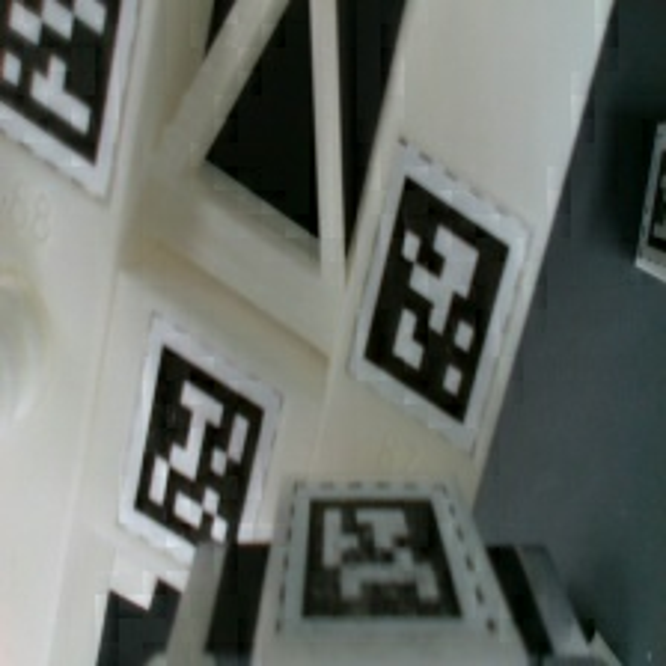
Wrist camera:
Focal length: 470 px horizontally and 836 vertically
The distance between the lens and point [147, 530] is 89mm.
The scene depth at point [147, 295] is 83mm.
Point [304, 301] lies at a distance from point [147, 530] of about 38mm.
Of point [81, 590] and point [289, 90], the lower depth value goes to point [81, 590].
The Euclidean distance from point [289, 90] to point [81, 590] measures 116mm.
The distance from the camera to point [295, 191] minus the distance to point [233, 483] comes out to 93mm.
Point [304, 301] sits 91mm from the camera.
